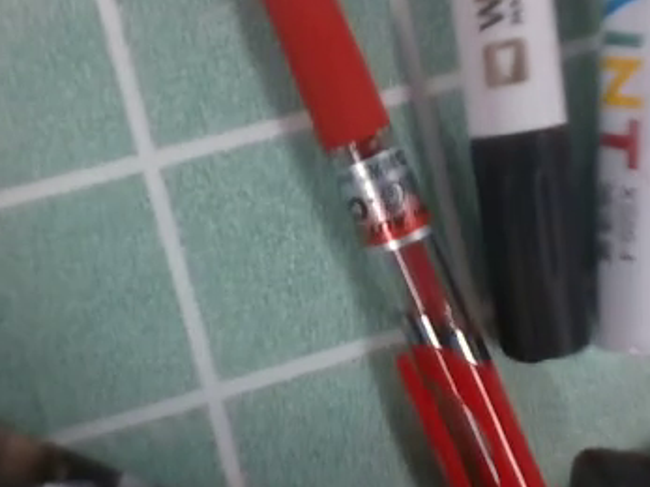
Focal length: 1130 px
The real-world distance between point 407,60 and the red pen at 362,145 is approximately 21 mm.
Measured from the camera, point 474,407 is 181 mm away.
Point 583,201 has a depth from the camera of 192 mm.
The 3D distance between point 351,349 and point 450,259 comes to 22 mm.
